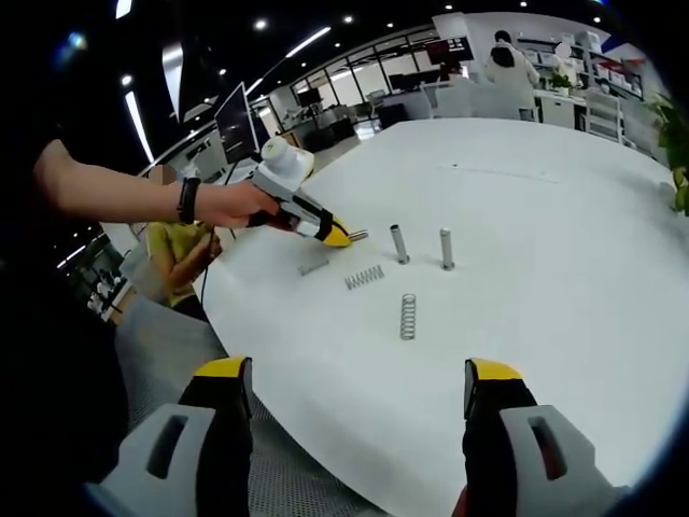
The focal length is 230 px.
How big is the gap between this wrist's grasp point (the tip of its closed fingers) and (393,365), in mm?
100

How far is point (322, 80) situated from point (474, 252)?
21.821 feet

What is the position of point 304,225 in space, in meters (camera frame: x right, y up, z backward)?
(-0.072, 0.054, -0.316)

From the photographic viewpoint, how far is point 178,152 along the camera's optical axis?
4.12 m

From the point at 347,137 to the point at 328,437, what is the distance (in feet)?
18.17

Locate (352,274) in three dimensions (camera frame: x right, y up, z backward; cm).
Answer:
(-0.3, -1.6, -32.7)

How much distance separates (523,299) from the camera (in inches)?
7.88

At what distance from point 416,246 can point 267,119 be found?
6440 millimetres

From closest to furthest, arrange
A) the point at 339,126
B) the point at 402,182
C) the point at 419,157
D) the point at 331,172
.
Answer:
the point at 402,182 < the point at 419,157 < the point at 331,172 < the point at 339,126

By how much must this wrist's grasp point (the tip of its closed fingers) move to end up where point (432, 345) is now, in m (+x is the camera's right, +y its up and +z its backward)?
(0.074, -0.021, -0.085)

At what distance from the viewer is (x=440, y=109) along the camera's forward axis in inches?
36.92

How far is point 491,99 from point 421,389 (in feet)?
4.18

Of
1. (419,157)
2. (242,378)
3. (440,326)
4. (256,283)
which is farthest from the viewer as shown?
(419,157)

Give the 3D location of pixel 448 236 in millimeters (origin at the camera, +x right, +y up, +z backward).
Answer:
(105, 30, -239)

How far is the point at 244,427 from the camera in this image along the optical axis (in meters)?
0.07

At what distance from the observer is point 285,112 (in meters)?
4.85

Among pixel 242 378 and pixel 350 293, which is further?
pixel 350 293

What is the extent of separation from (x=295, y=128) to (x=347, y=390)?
5.55 m

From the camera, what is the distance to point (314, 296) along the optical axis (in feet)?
1.05

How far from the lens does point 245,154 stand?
1.858ft

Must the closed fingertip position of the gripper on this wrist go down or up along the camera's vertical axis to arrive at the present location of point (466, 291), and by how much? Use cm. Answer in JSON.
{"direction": "up", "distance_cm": 2.9}

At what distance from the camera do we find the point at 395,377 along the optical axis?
200 millimetres

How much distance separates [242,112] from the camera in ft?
1.50

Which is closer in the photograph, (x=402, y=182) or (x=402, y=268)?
(x=402, y=268)

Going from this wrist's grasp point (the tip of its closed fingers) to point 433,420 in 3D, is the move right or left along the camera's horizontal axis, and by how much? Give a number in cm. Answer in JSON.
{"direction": "right", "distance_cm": 6.4}

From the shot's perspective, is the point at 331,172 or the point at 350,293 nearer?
the point at 350,293

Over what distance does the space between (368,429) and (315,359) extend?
103 mm
